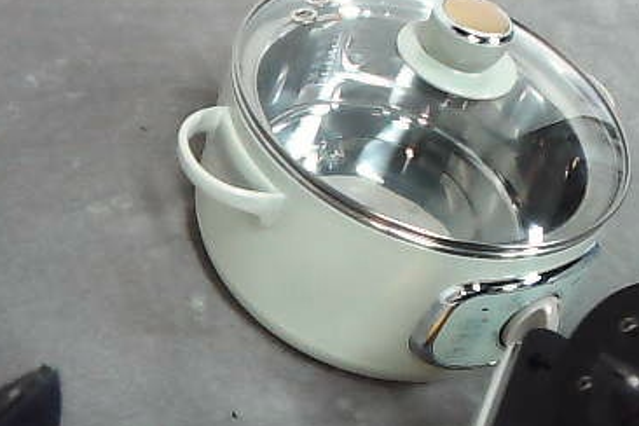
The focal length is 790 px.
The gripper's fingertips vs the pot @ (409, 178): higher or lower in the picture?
In the picture, the gripper's fingertips appear lower than the pot @ (409, 178).
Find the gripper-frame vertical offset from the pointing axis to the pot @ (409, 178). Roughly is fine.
Go 0.09 m down.
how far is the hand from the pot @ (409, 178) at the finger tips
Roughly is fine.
0.44 m away.
